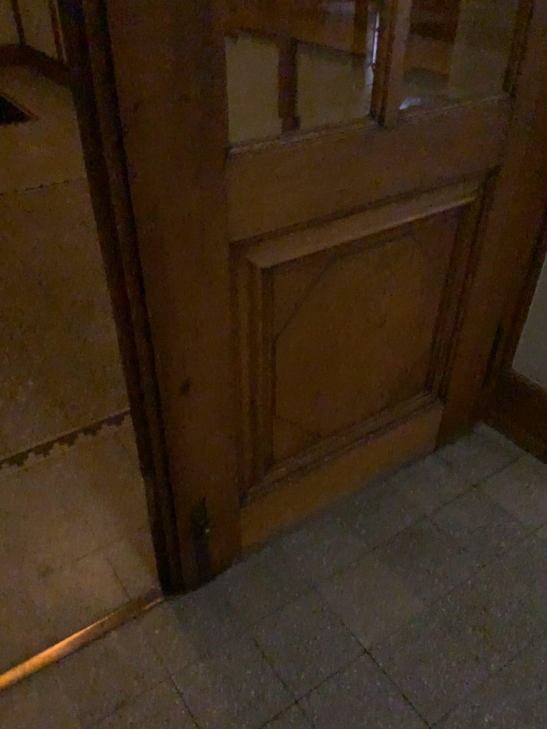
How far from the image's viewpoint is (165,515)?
1.38 metres

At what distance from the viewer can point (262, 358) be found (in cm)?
128

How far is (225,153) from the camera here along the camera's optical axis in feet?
3.21

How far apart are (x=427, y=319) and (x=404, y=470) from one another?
53 cm

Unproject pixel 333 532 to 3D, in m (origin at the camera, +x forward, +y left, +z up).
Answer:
(1.66, -0.17, -0.48)

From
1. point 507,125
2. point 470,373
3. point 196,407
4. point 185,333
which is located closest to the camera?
point 185,333

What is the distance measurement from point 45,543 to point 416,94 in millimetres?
1969

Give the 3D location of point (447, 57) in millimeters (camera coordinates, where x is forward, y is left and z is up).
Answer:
(2297, -663, 1136)

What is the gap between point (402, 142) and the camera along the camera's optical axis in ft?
3.85

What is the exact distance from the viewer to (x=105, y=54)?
809 mm

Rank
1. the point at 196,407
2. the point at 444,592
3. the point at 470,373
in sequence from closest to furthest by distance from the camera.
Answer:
the point at 196,407
the point at 444,592
the point at 470,373

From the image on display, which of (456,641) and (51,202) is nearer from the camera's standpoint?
(456,641)

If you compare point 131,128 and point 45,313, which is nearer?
point 131,128

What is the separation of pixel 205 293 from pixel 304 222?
0.79 feet

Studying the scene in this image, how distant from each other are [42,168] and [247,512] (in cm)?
345

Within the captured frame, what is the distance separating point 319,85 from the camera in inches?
116

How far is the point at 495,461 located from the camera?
1878 mm

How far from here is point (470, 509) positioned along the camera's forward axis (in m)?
1.73

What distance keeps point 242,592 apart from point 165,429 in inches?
21.6

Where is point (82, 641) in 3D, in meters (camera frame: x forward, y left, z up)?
(1.40, 0.44, -0.66)

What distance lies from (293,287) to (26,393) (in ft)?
4.43

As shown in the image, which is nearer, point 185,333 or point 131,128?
point 131,128

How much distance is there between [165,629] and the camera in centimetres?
144
